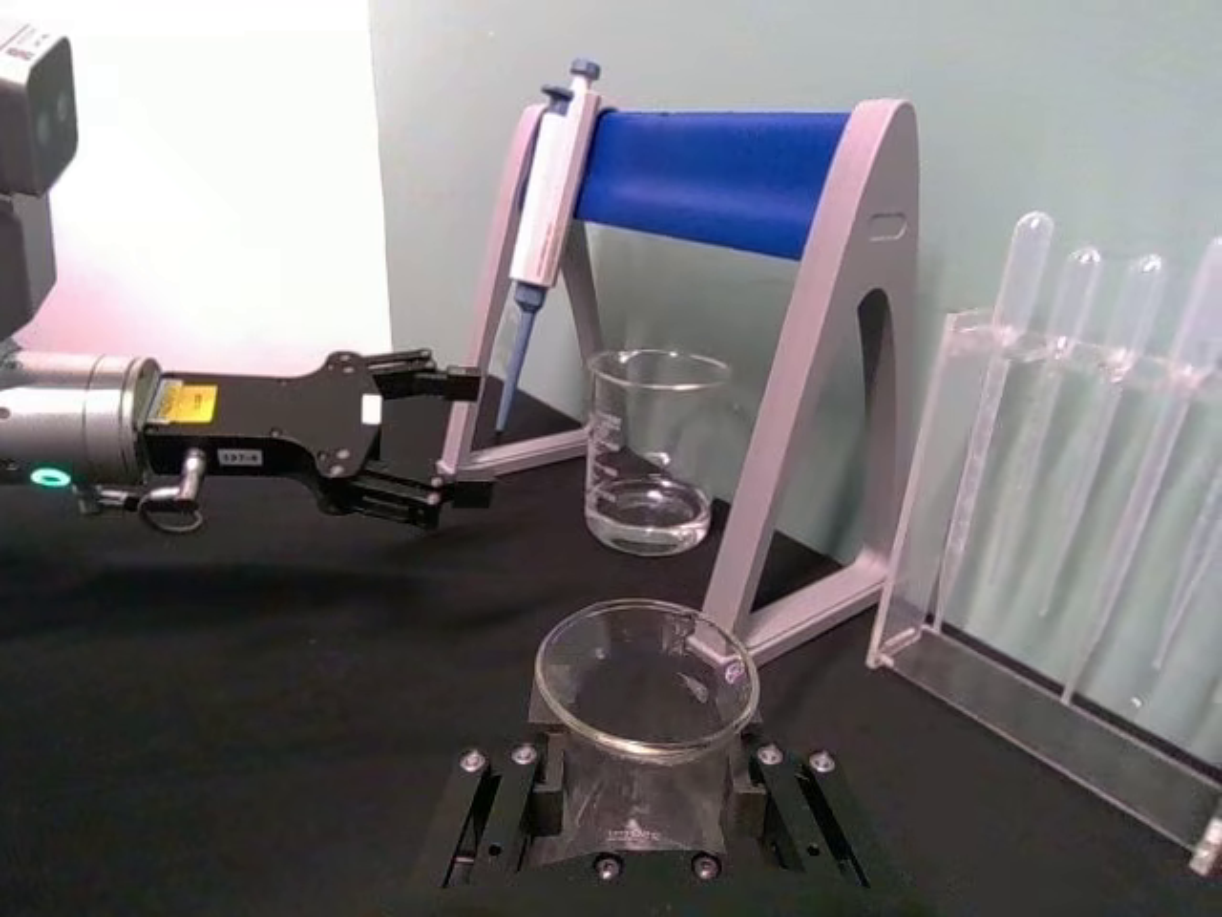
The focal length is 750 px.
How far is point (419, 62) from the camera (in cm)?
85.5
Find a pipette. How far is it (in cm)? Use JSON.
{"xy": [566, 125], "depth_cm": 45.4}
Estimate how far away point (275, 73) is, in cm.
90.3
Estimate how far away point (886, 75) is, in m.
0.407
